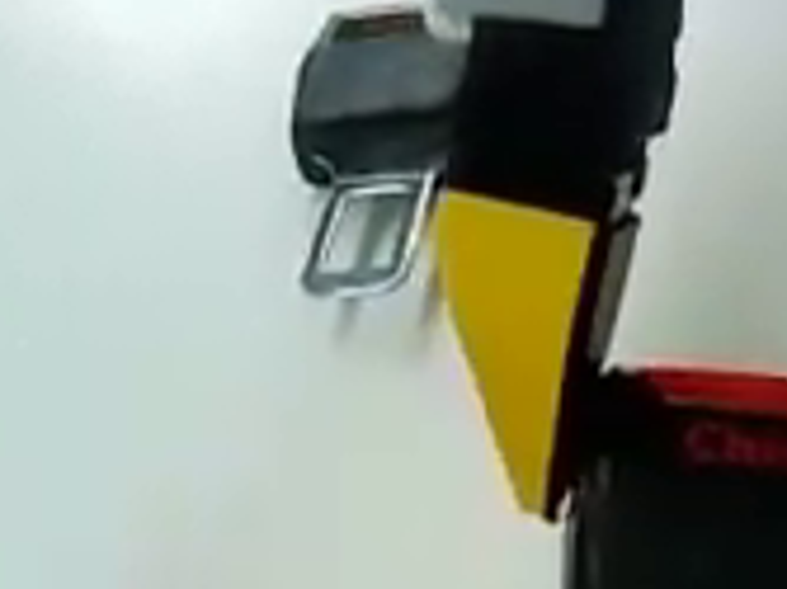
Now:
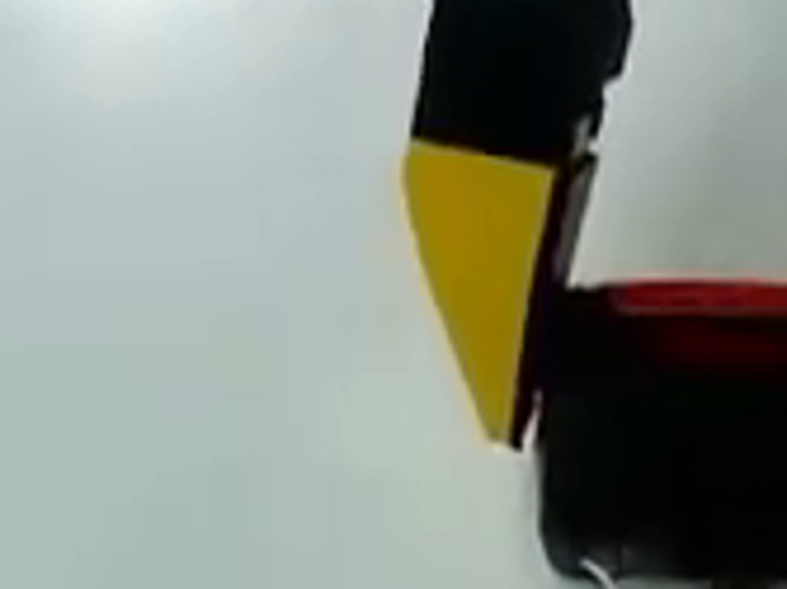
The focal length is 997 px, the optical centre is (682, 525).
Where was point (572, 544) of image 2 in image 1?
moved
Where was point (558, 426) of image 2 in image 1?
moved
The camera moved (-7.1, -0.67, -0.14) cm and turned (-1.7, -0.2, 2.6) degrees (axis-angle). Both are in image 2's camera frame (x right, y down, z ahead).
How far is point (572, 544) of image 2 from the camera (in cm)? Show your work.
Match in image 1: it moved, so can't triangulate
Depth ≈ 13.9 cm
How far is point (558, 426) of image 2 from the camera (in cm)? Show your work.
Match in image 1: it moved, so can't triangulate
Depth ≈ 13.8 cm
